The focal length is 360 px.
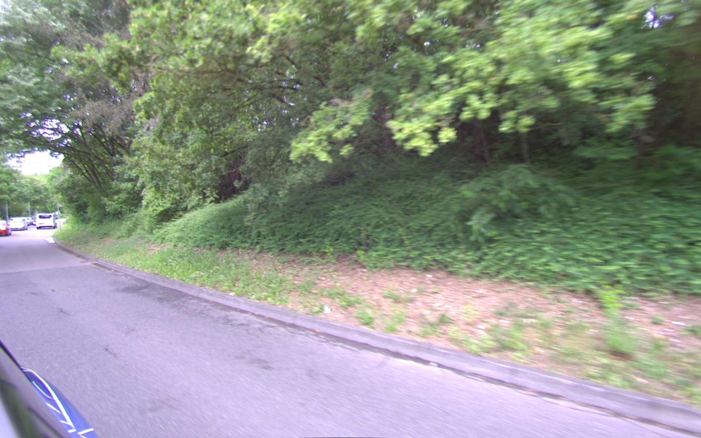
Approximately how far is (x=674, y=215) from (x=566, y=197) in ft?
3.72

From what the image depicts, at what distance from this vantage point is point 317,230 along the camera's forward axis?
7.82 m

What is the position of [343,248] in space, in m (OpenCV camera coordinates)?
(-0.03, 0.59, 7.24)

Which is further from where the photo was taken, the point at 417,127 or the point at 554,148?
the point at 554,148

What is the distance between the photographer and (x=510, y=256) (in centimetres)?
512

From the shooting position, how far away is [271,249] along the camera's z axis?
8604mm

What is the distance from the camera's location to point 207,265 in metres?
8.85

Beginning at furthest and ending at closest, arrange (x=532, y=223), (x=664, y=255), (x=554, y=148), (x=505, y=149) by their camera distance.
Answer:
(x=554, y=148)
(x=505, y=149)
(x=532, y=223)
(x=664, y=255)

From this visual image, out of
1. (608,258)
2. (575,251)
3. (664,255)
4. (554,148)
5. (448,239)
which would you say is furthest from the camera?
(554,148)

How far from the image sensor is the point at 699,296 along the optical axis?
3740 millimetres

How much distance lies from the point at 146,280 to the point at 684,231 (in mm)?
10252

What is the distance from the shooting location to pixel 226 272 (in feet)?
24.9

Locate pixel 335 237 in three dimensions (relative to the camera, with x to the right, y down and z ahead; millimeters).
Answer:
(-193, 399, 7510)

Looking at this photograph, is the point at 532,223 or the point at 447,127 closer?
the point at 447,127

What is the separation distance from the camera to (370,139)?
7666mm

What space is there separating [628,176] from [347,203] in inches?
197

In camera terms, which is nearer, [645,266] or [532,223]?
[645,266]

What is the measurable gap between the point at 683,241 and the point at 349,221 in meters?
5.00

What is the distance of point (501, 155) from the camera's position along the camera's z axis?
25.0 feet

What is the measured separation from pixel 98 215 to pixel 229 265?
19622 millimetres

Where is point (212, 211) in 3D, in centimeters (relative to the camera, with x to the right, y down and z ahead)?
(-449, -19, 1236)

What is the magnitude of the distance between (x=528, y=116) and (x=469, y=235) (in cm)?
231

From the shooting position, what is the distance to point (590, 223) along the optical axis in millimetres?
4856
